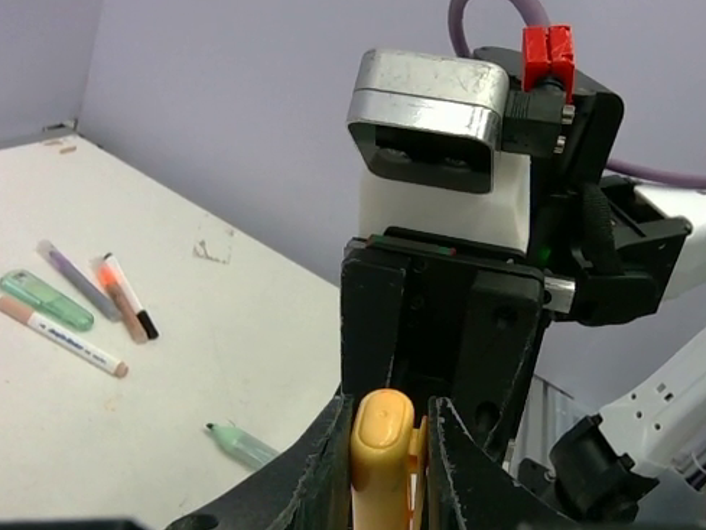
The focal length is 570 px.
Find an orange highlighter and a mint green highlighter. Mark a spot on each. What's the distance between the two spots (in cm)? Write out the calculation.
Orange highlighter: pixel (387, 448), depth ≈ 12.7 cm
Mint green highlighter: pixel (19, 282), depth ≈ 50.3 cm
Gap across the image ≈ 36.6 cm
Depth gap = 50.3 - 12.7 = 37.6 cm
Straight-line distance = √(gap across the image² + depth gap²) = √(36.6² + 37.6²) = 52.5 cm
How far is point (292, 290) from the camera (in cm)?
71.9
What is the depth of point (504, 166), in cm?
17.3
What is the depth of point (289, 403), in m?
0.565
